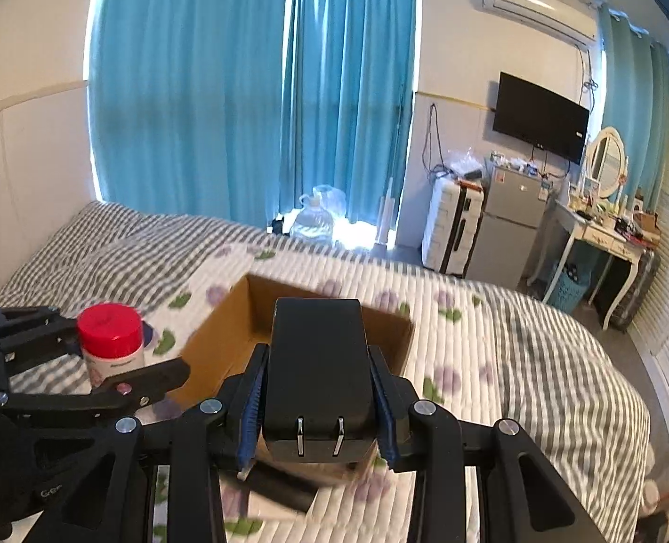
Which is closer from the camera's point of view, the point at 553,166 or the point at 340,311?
the point at 340,311

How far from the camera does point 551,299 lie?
1603 mm

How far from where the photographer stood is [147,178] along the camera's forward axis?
41.29 inches

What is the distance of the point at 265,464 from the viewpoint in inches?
10.50

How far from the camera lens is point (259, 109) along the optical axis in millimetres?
1661

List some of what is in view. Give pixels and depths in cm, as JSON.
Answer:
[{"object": "black charger", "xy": [318, 379], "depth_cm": 9.2}]

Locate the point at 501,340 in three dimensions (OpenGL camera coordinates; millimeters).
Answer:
(296, -119, -441)

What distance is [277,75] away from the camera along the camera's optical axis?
5.638ft

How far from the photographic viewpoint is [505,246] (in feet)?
5.33

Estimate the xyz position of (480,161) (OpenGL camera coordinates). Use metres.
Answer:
(0.939, 0.699, -1.596)

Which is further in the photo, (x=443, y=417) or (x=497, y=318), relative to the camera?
(x=497, y=318)

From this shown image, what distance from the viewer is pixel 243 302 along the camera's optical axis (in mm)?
376

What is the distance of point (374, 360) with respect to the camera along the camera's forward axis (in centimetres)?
10.2

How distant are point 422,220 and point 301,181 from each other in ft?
3.34

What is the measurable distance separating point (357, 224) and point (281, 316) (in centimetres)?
230.3

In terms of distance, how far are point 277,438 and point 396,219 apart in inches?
88.84

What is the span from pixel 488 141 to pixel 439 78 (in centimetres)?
55.4

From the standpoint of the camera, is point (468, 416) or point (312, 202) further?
point (312, 202)
